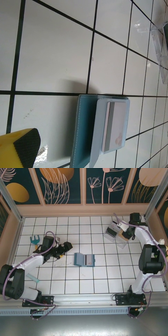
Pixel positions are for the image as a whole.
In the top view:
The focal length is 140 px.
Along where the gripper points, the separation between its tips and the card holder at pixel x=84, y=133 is 64 mm.
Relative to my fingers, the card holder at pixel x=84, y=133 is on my left.
